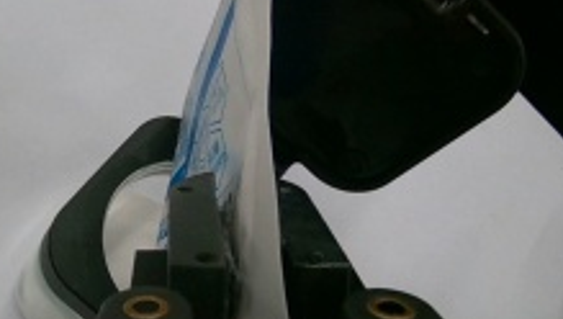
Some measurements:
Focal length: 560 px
> I need to know which is nearer the camera, point (68, 24) or point (140, 171).
point (140, 171)
> For this image, determine the depth of point (62, 217). In mm, please.
154mm
> Tell me the distance between the camera and point (57, 135). In mm, please.
249mm
> Less than 300mm between the lens and point (541, 268)? (yes/no)
no
> Point (476, 96) — depth? In mm, please.
171mm
